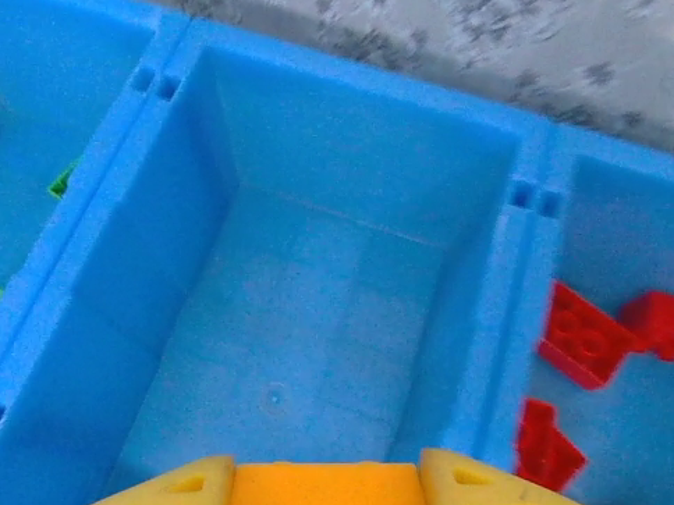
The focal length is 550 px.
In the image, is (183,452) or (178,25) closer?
(178,25)

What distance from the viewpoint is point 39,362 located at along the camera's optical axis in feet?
0.563

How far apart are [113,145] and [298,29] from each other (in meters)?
0.164

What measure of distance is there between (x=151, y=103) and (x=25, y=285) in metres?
0.082

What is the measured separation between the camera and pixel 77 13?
23.3cm

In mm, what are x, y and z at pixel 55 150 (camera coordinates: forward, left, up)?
(322, 169, 61)

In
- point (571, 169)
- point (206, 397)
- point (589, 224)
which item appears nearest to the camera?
point (571, 169)

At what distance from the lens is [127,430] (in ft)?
0.854

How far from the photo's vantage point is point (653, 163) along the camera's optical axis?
0.208m

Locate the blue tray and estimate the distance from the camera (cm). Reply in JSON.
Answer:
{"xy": [499, 306], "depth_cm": 18.4}

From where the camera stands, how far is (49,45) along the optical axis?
0.262 metres

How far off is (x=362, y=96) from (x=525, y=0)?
0.095m

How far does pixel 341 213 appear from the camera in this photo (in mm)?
308

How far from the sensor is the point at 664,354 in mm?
280

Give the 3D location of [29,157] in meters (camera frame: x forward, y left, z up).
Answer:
(0.320, 0.184, 0.057)

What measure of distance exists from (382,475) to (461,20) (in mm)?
249

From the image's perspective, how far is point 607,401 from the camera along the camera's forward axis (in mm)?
281

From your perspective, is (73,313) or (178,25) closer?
(73,313)
